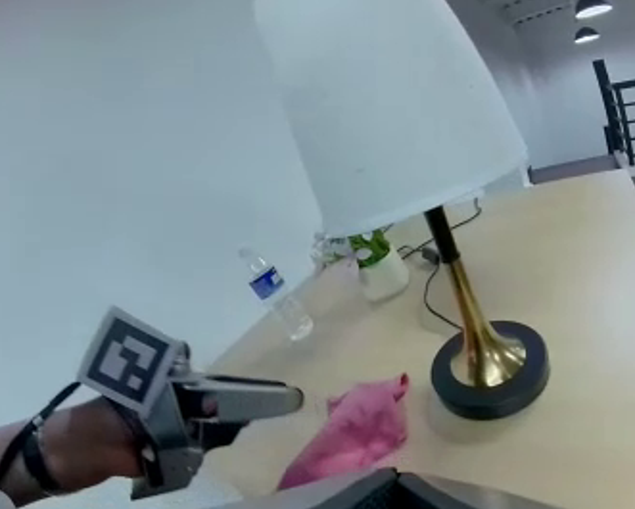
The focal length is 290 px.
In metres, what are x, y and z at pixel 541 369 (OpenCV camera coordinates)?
(0.206, 0.100, 0.198)

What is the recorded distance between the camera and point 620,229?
1.083ft

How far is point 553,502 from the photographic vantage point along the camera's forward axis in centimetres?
10.8

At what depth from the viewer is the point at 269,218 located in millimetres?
1071

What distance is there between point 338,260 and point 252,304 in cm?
50.6

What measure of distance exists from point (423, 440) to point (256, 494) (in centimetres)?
22.6

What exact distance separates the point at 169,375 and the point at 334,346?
0.337 m

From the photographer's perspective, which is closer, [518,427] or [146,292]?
[518,427]

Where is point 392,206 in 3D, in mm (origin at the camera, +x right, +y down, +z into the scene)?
(39, -27, 155)

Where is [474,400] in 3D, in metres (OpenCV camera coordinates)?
(0.143, 0.133, 0.216)

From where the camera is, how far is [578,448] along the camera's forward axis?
12.9cm

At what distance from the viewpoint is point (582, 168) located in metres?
2.976

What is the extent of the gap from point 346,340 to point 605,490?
44.5 cm

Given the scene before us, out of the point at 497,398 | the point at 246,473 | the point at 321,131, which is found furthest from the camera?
the point at 246,473

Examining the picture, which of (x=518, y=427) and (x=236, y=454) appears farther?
(x=236, y=454)

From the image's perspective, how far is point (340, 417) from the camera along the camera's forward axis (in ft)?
0.897

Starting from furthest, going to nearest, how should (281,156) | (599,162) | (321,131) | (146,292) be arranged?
(599,162) > (281,156) > (146,292) > (321,131)

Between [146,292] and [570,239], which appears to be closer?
[570,239]

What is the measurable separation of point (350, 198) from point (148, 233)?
83.6 centimetres

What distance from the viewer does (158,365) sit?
0.212m

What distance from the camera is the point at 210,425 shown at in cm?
23.6

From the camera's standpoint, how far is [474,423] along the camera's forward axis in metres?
0.213

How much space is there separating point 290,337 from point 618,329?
601mm
